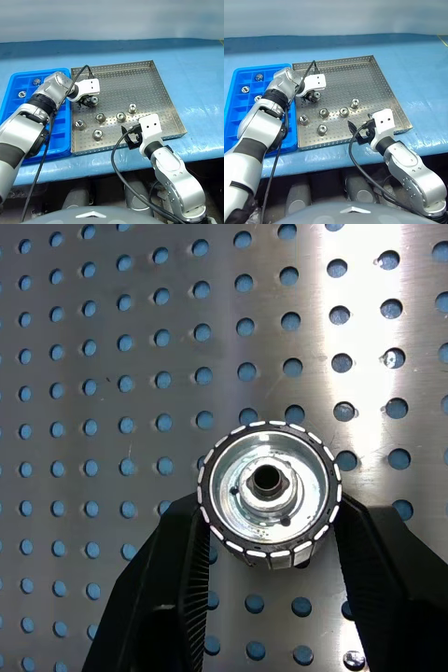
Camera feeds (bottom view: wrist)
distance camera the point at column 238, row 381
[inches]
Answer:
That's 5.8 in.
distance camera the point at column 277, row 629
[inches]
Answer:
That's 5.2 in.
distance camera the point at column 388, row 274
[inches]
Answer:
That's 5.1 in.
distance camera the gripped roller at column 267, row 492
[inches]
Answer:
That's 3.5 in.
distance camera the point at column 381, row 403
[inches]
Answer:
That's 5.1 in.
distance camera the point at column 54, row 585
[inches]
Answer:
That's 6.7 in.
